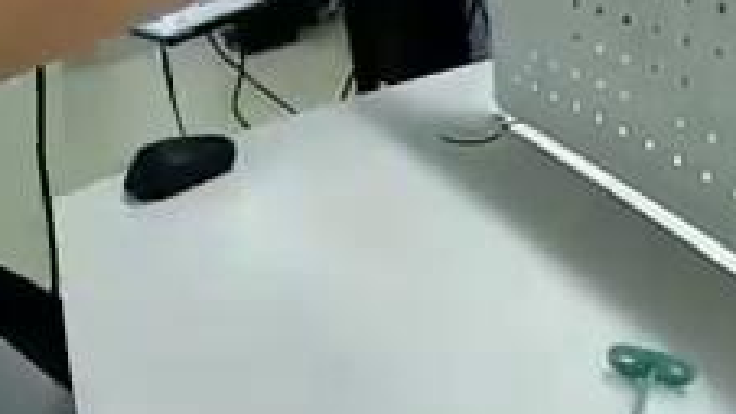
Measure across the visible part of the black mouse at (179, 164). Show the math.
Real size: about 9.4 cm
Edge pixels: (125, 178), (233, 151)
Size in the image = sqrt((233 - 125)^2 + (178 - 151)^2) = 111 px
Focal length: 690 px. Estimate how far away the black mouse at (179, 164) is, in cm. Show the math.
Depth = focal length * real size / size in the image = 690 * 9.4 / 111 = 58.4 cm
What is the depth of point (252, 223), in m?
0.494
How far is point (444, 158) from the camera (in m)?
0.547
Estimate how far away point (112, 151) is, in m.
2.851
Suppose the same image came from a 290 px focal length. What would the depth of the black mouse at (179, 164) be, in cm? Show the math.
Depth = focal length * real size / size in the image = 290 * 9.4 / 111 = 24.6 cm
